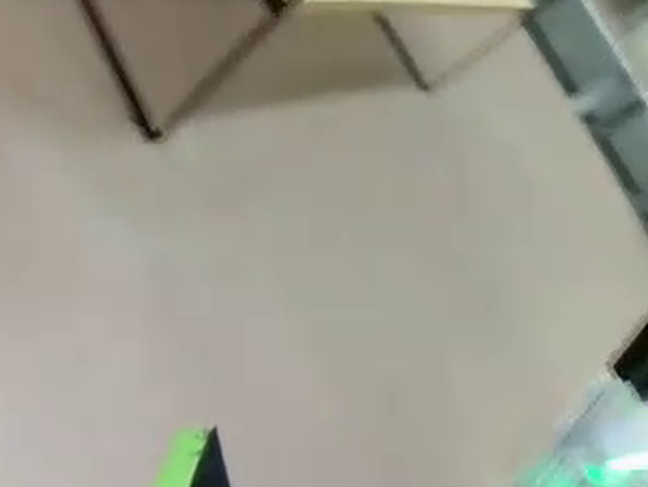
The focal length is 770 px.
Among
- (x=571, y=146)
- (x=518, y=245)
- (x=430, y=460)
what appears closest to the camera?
(x=430, y=460)

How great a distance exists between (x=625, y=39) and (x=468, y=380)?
1.738 m

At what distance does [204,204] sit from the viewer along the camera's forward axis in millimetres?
584

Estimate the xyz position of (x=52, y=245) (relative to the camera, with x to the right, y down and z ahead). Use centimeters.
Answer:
(-17.5, 0.1, 47.8)

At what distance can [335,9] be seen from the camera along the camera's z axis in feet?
1.701

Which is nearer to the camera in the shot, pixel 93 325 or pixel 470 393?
pixel 93 325

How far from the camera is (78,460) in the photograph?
42.1 centimetres

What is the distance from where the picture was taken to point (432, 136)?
0.861m

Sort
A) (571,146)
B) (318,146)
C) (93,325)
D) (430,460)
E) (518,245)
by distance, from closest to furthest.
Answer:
(93,325), (430,460), (318,146), (518,245), (571,146)

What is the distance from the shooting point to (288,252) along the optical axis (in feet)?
2.034

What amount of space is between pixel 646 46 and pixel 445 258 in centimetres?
176.8

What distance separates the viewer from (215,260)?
0.567 meters

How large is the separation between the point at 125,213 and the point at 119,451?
170mm

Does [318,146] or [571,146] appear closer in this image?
[318,146]

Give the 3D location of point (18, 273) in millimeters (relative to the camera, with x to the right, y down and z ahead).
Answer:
(-189, 18, 454)

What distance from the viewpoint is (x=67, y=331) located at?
45.9cm

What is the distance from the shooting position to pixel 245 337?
1.799ft

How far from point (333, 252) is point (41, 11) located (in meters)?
0.311

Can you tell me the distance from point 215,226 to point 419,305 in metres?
0.218

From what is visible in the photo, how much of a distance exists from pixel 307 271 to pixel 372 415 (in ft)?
0.413

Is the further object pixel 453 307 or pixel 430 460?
pixel 453 307

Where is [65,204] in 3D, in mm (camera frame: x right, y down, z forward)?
(-174, -26, 501)

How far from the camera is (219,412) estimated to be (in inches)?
19.80
